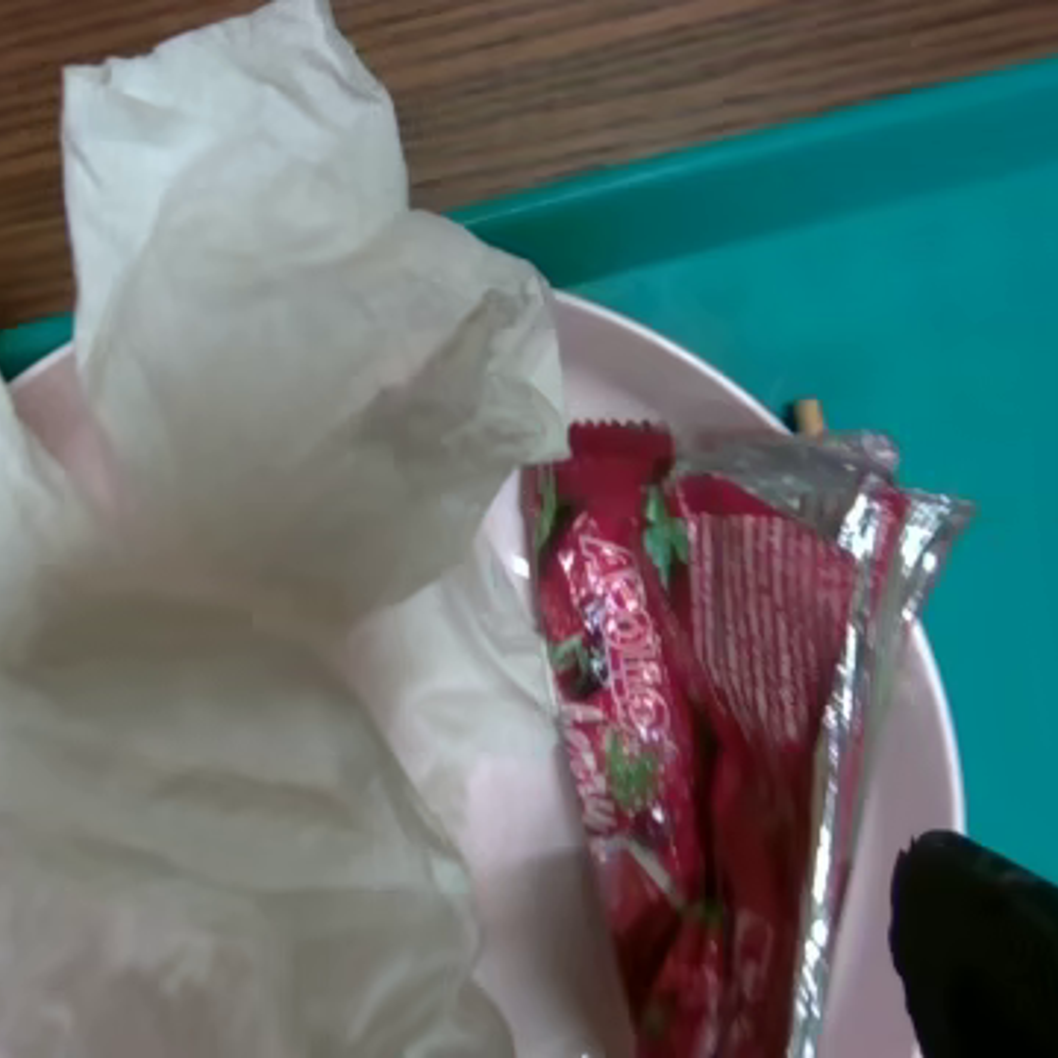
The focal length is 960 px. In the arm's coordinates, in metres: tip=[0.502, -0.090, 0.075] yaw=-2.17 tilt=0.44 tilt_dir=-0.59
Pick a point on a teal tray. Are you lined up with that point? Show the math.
Teal tray: pixel (1038, 260)
Where the gripper would land: (437, 732)
Error right in the image ≈ 0.104 m
Error up in the image ≈ 0.081 m
Image right, in the arm's axes = (cos(yaw), sin(yaw)) = (cos(-2.17), sin(-2.17)) = (-0.564, -0.826)
Image up, in the arm's axes = (-sin(yaw), cos(yaw)) = (0.826, -0.564)
Move = error right · image right + error up · image up = 0.104 · (-0.564, -0.826) + 0.081 · (0.826, -0.564) = (0.008, -0.132) m
New position = tip + move = (0.502, -0.090) + (0.008, -0.132) = (0.510, -0.222) m
Distance to move = √(0.008² + (-0.132)²) = 0.132 m
Lined up (within 0.02 m)? 0.132 ≥ 0.02, so no
